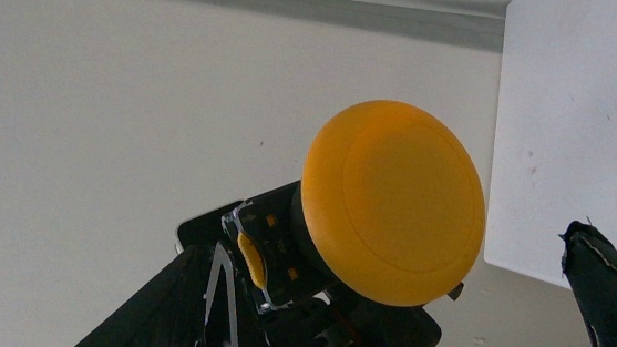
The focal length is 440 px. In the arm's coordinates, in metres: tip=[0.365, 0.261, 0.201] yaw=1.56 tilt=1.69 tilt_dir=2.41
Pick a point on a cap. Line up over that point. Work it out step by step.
Cap: at (391, 203)
Going straight down, the gripper lands at: (365, 247)
Offset right in the picture ~ 0.008 m
Offset up in the picture ~ -0.029 m, after correcting for the viewing angle (in raw pixels, the point is above the landing spot)
Picture right, in the arm's axes = (cos(yaw), sin(yaw)) = (cos(1.56), sin(1.56)) = (0.011, 1.000)
Picture up, in the arm's axes = (-sin(yaw), cos(yaw)) = (-1.000, 0.011)
Move = offset right * picture right + offset up * picture up = 0.008 * (0.011, 1.000) + (-0.029) * (-1.000, 0.011) = (0.029, 0.008) m
Target = tip + move = (0.365, 0.261) + (0.029, 0.008) = (0.394, 0.269) m
Length of the move = sqrt(0.029**2 + 0.008**2) = 0.030 m
Lined up to begin with (within 0.02 m)? 0.030 >= 0.02, so no
